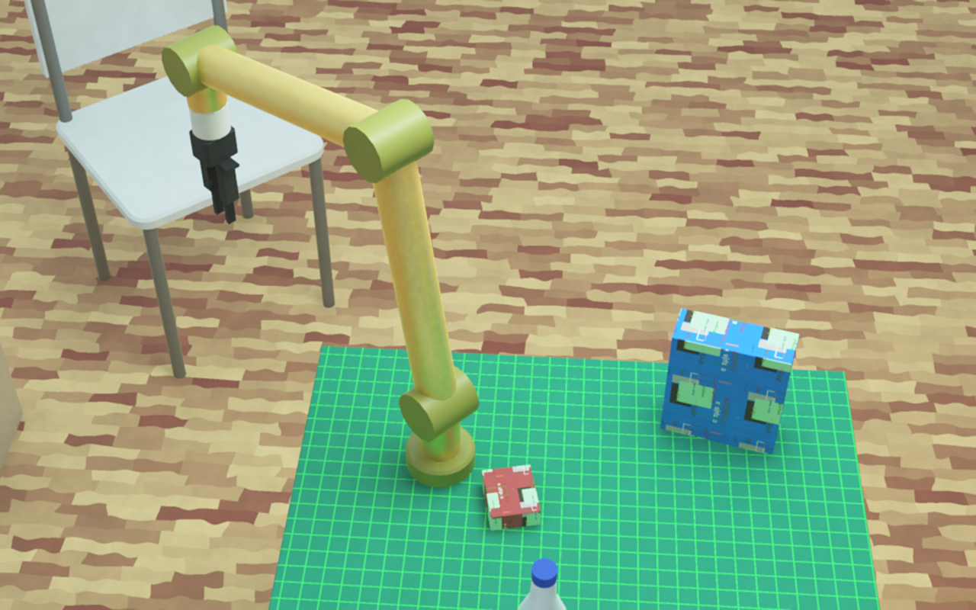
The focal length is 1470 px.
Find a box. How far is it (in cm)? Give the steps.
Location: (511, 497)
Opposite edges: (507, 468), (514, 527)
Apparent span = √((514 − 507)² + (527 − 468)²) = 59 px
Actual span ≈ 8.7 cm
Depth = focal length × actual span ÷ apparent span = 1470 × 8.7 ÷ 59 = 216.8 cm
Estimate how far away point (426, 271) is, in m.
1.867
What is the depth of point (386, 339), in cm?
329.9
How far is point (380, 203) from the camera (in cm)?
181.2
